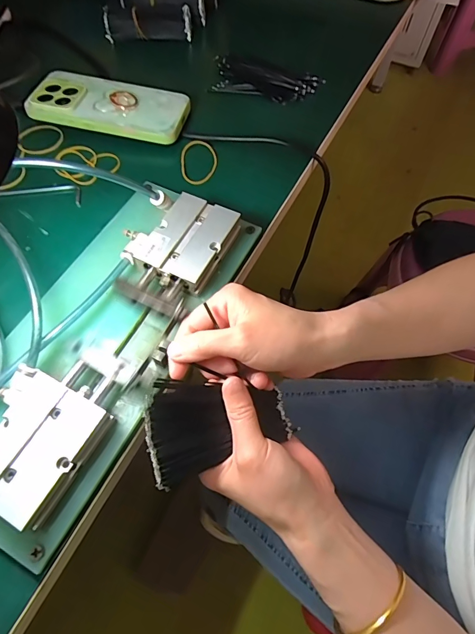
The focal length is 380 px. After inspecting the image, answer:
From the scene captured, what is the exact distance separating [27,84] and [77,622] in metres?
0.897

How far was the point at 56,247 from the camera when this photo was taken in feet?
1.071

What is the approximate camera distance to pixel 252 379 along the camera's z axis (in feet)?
0.844

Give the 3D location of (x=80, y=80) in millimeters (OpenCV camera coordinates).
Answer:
(-164, -247, 394)

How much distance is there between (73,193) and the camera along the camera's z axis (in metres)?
0.350

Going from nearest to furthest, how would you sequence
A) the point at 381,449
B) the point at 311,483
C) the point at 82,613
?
the point at 311,483 → the point at 381,449 → the point at 82,613

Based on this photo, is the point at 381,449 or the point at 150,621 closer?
the point at 381,449

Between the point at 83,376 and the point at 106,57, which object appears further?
the point at 106,57

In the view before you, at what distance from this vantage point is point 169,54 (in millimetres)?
469

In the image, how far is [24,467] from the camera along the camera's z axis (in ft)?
0.719

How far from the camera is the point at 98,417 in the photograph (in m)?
0.230

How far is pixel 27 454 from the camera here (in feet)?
0.727

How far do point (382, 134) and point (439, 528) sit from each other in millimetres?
1985

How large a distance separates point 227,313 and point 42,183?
241 millimetres

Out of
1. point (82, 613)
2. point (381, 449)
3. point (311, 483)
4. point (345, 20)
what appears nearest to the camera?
point (311, 483)

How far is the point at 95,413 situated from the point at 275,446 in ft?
0.380

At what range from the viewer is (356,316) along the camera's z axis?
0.262m

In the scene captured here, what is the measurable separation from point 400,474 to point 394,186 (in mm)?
1262

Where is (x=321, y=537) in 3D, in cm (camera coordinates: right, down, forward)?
(5.2, 13.7, 23.3)

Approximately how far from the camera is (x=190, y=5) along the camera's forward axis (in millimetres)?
462

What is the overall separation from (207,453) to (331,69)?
0.629m

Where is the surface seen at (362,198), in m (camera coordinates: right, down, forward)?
(0.474, -0.450, 1.425)
